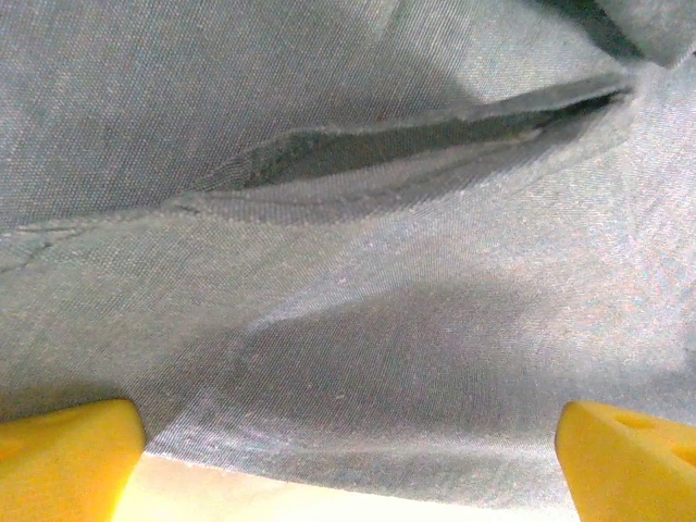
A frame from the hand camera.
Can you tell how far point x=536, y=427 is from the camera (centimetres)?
approx. 12.8 centimetres
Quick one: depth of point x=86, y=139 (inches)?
approx. 2.8 inches
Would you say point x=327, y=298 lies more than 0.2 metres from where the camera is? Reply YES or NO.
NO
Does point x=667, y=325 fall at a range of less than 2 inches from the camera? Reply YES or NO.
NO
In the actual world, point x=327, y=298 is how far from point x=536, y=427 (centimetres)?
approx. 8.3 centimetres
